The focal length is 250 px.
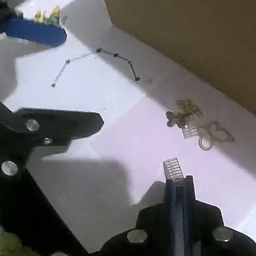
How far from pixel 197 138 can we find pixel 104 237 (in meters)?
0.077

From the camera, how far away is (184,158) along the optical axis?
0.136 metres

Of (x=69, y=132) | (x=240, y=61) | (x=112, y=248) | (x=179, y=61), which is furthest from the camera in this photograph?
(x=179, y=61)

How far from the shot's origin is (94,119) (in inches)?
5.77

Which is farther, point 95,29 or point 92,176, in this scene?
point 95,29

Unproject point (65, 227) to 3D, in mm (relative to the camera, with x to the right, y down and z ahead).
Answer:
(-38, 57, 135)

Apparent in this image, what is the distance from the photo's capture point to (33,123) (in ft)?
0.382

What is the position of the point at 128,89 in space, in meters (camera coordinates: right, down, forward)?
(0.000, -0.026, 0.169)

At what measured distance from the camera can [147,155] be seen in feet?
0.469

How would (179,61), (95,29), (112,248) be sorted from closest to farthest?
(112,248), (179,61), (95,29)

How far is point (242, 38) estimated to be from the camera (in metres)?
0.098

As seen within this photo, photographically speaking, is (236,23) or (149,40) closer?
(236,23)

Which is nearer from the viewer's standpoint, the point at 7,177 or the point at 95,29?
the point at 7,177

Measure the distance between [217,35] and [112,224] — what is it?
112mm

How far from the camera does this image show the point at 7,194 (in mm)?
156

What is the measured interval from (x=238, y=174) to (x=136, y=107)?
7.5 cm

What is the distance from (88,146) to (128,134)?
0.087ft

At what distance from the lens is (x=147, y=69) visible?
0.570 ft

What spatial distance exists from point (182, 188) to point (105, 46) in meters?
0.133

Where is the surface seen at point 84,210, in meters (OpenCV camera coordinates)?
(-0.026, 0.046, 0.138)

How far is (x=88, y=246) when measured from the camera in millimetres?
127

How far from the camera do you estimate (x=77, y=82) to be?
7.26 inches

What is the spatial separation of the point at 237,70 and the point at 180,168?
6.1 centimetres
